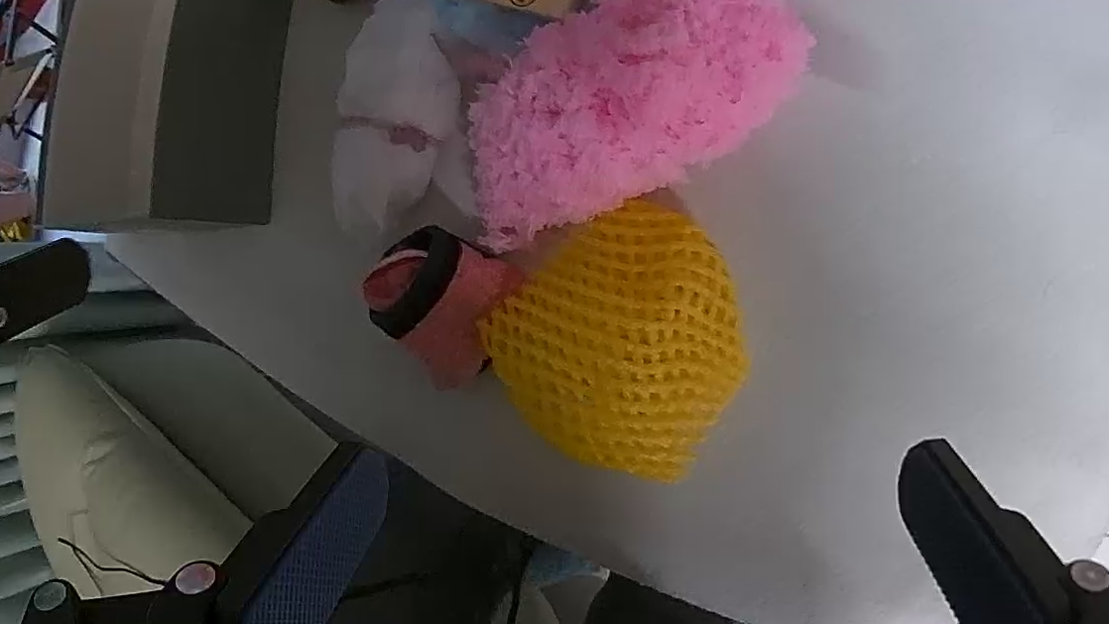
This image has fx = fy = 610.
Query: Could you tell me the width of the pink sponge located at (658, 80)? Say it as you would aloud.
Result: eight centimetres
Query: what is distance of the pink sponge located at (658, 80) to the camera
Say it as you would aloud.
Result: twenty-two centimetres
